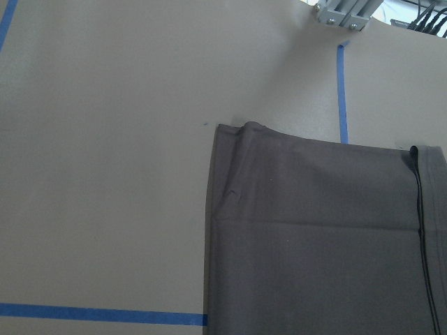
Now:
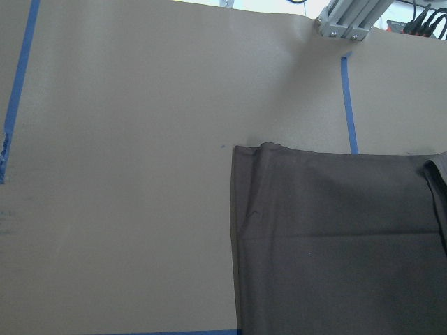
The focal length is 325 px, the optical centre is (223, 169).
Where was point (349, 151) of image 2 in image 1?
[339, 141]
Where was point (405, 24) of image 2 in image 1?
[409, 23]
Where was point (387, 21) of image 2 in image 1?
[391, 20]
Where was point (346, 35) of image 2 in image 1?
[344, 24]
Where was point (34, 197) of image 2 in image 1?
[1, 158]
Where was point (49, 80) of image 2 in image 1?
[30, 42]
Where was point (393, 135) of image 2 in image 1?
[386, 127]
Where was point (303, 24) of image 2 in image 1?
[301, 9]
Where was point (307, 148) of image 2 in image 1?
[294, 133]
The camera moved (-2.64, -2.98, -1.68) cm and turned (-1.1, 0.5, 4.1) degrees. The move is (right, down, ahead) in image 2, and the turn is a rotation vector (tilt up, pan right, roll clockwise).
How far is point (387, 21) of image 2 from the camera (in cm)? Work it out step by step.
Match in image 1: (391, 20)
Lens distortion: small
Without the rotation = (391, 20) rotated by (1.1, -0.5, -4.1) degrees = (378, 1)
Disparity in y = 1 − 21 = -20 px
Pixels from centre = 1 − 169 = -168 px
Depth = (focal length × move down − pixels from centre × move ahead) ÷ disparity = (325 × (-2.98) − (-168) × (-1.68)) ÷ (-20) = (-968.5 − 282.24) ÷ (-20) = -1250.74 ÷ (-20) = 62.5 cm
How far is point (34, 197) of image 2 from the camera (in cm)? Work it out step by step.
Match in image 1: (1, 158)
Lens distortion: small
Without the rotation = (1, 158) rotated by (1.1, -0.5, -4.1) degrees = (-4, 168)
Disparity in x = -4 − 34 = -38 px
Pixels from centre = -4 − 223 = -227 px
Depth = (focal length × move right − pixels from centre × move ahead) ÷ disparity = (325 × (-2.64) − (-227) × (-1.68)) ÷ (-38) = (-858 − 381.36) ÷ (-38) = -1239.36 ÷ (-38) = 32.6 cm
